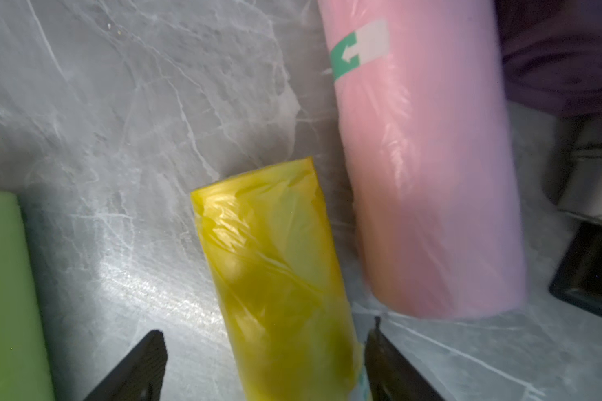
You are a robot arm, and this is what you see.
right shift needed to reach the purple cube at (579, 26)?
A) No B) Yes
B
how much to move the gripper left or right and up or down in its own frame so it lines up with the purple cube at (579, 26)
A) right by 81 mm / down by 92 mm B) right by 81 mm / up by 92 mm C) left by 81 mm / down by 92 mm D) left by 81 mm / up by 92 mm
B
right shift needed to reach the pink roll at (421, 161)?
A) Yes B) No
A
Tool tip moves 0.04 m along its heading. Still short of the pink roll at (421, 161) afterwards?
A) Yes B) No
B
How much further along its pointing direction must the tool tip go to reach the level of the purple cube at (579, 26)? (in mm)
19 mm
